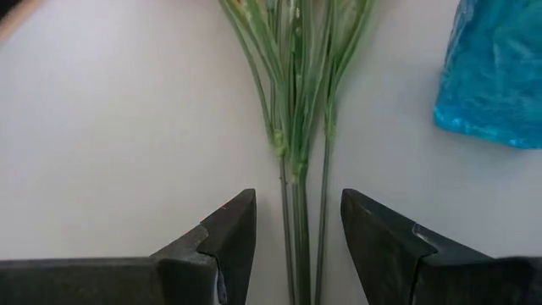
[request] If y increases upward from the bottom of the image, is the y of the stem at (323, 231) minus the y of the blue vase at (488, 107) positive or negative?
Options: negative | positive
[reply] negative
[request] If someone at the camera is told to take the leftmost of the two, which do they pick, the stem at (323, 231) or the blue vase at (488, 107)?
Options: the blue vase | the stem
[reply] the stem
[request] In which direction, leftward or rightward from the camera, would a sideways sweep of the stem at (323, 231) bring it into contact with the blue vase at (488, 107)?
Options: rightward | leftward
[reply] rightward
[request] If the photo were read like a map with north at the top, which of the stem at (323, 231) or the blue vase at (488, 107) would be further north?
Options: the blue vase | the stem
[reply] the blue vase
